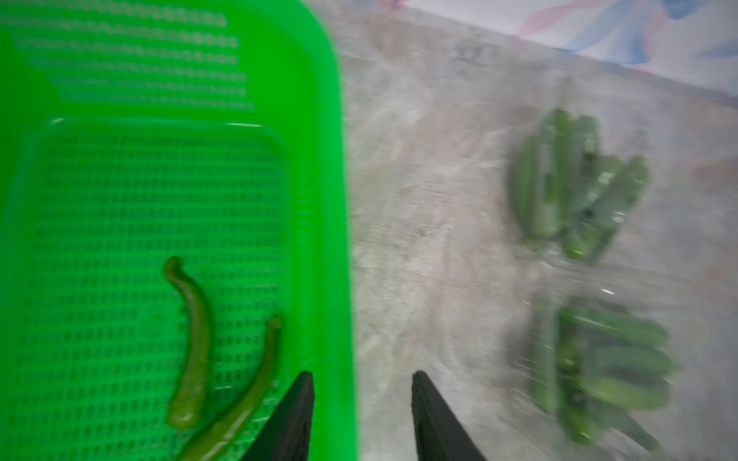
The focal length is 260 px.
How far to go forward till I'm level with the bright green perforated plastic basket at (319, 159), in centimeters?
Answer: ~8.0 cm.
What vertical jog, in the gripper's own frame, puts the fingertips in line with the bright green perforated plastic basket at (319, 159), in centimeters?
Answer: 5.9 cm up.
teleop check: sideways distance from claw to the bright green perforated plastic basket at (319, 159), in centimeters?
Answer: 2.4 cm left.
